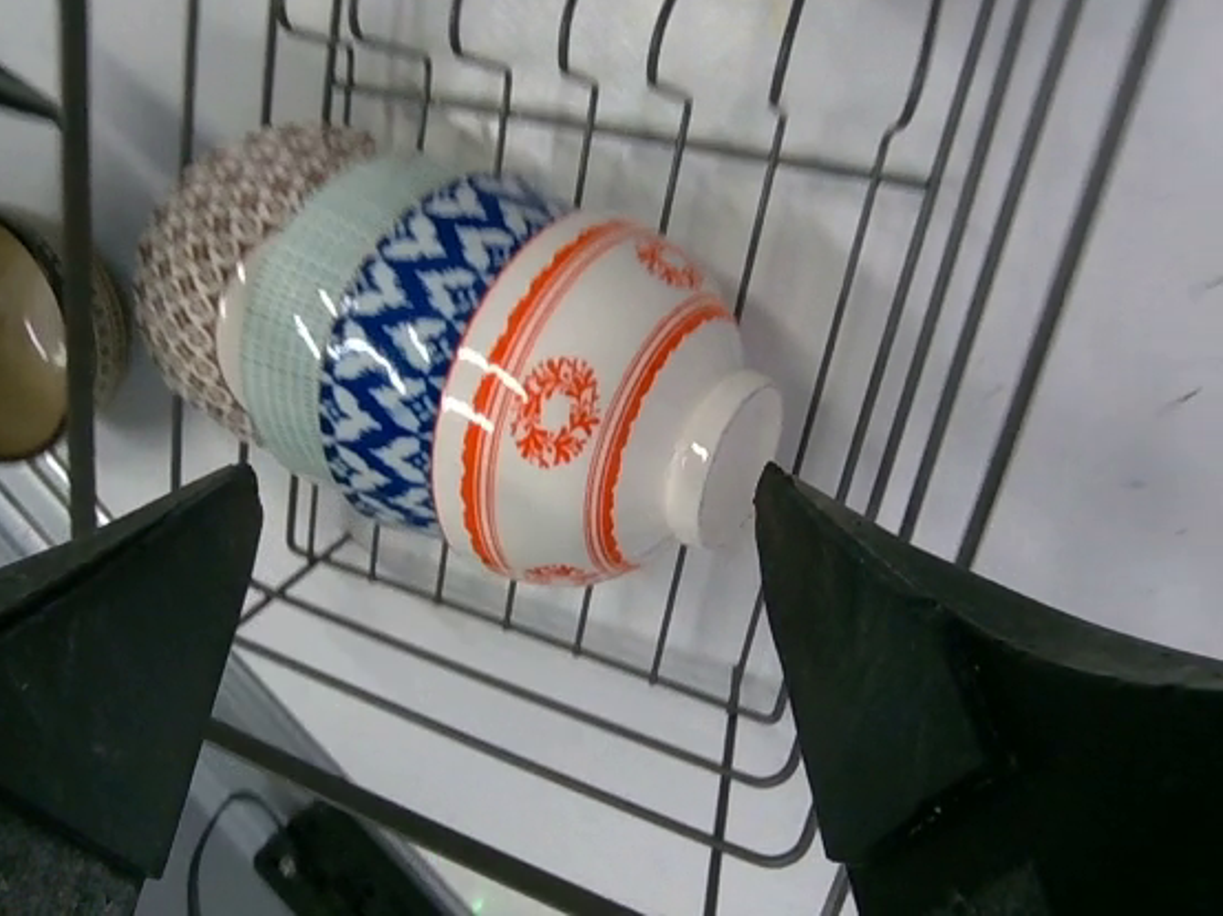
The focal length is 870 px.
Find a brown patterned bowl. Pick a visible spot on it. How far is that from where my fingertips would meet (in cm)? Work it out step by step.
Where the fingertips would meet: pixel (502, 490), depth: about 14.9 cm
Brown patterned bowl: pixel (243, 188), depth: about 25.5 cm
Forward = object depth - fingertip depth = 25.5 - 14.9 = 10.6 cm
Right of the fingertips: about -8.0 cm
Down from the fingertips: about -7.6 cm
Total distance = sqrt(forward^2 + right^2 + down^2) = sqrt(10.6^2 + (-8.0)^2 + (-7.6)^2) = 15.3 cm
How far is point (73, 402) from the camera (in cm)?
26.8
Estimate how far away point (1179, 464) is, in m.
0.264
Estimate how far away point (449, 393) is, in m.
0.214
